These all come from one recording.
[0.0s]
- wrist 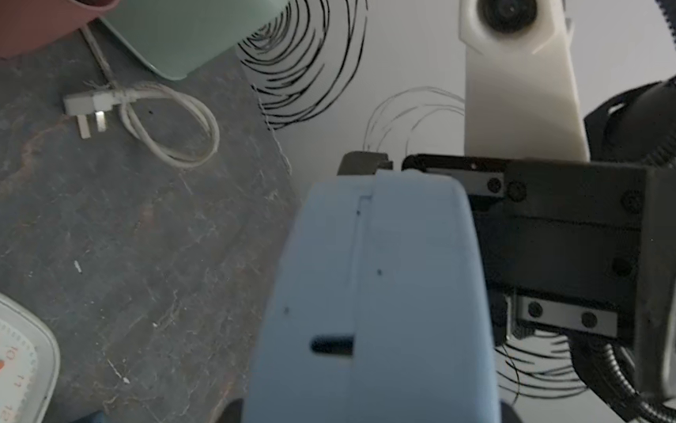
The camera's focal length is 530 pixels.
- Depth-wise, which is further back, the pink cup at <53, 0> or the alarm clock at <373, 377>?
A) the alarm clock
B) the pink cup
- B
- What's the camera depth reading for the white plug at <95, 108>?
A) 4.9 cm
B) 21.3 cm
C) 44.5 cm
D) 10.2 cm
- C
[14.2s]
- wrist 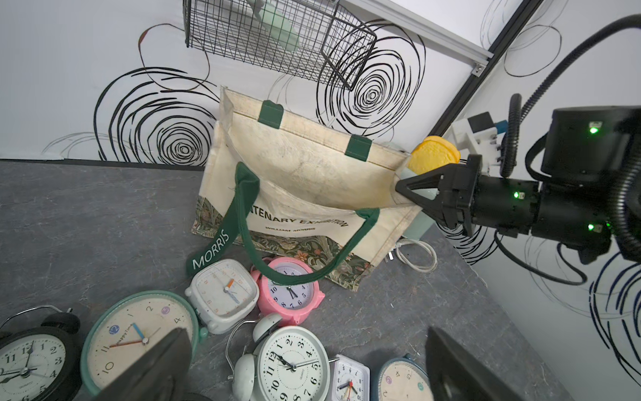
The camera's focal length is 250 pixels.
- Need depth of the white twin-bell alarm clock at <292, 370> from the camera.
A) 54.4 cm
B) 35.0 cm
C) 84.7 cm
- B
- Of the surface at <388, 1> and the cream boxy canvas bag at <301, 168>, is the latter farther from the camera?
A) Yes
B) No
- B
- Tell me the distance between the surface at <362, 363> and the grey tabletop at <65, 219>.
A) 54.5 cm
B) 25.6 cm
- A
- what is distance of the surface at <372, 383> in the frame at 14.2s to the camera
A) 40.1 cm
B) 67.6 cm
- A
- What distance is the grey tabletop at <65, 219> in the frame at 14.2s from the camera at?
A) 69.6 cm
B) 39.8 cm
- B
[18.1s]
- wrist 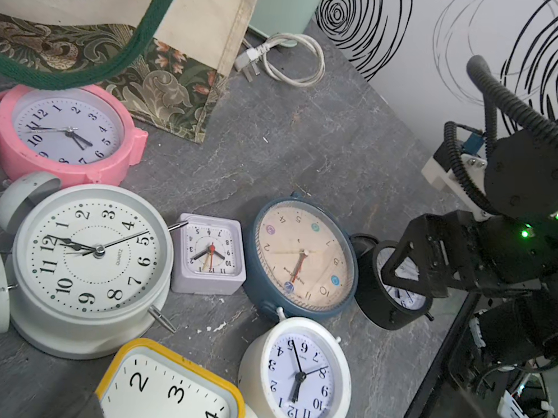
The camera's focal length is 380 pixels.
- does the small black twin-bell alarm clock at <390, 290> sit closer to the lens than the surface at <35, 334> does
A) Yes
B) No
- B
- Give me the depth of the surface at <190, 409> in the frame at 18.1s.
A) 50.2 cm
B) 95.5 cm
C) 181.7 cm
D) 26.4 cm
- D
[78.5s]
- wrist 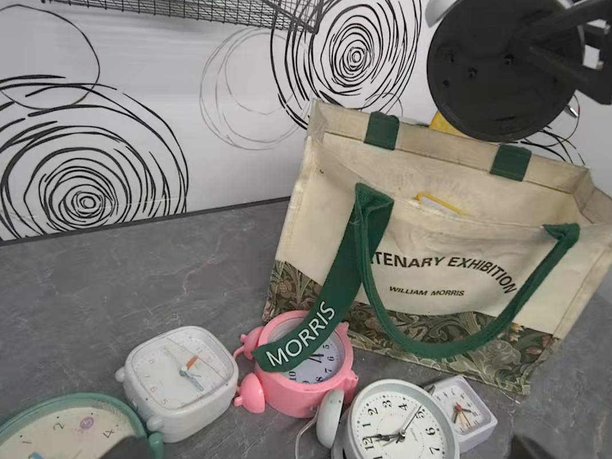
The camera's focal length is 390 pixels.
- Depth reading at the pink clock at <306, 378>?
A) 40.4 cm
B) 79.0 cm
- A
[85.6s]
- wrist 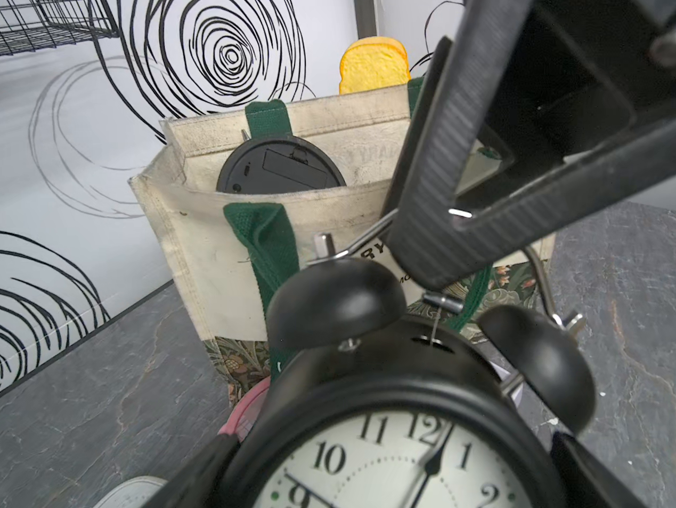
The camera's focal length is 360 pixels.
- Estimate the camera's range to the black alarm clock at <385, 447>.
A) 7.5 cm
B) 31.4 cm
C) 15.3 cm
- A
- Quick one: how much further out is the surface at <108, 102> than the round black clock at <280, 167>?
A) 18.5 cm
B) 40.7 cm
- A
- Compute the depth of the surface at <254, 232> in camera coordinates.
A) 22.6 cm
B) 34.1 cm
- A
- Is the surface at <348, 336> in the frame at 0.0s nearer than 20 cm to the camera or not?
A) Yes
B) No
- A
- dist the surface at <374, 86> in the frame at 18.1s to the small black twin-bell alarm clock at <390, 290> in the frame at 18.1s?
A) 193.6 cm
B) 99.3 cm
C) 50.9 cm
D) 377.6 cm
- C
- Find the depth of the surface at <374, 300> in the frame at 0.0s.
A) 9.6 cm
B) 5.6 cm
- A
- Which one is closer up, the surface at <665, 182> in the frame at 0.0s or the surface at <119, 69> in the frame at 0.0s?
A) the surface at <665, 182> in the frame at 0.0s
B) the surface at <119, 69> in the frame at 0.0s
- A
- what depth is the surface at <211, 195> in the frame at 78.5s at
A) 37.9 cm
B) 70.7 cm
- B
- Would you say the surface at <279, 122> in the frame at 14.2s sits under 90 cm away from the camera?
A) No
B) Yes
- B
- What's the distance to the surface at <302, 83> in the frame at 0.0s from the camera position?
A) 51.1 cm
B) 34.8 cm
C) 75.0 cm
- C
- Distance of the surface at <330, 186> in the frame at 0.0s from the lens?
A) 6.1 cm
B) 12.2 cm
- B
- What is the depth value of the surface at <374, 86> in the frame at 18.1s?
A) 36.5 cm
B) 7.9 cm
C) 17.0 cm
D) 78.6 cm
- D
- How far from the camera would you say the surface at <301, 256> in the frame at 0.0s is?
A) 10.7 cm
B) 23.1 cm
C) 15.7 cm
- A
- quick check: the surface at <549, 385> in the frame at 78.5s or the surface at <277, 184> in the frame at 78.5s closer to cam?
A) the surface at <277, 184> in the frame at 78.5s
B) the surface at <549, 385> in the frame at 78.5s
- B
